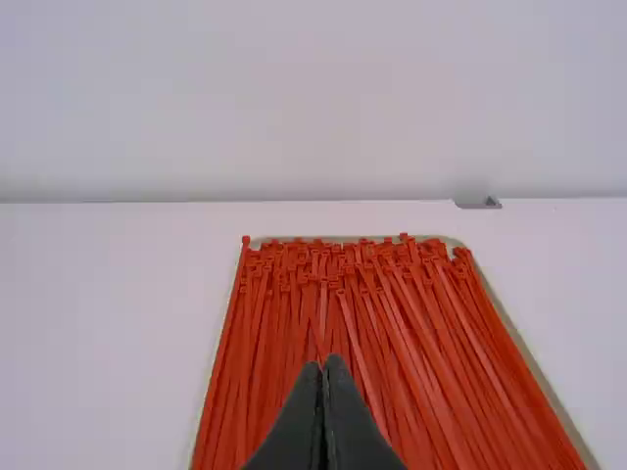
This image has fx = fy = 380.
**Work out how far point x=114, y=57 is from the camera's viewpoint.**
About 478 mm.

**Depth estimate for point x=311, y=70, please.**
About 498 mm.

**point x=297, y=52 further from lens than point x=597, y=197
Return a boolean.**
False

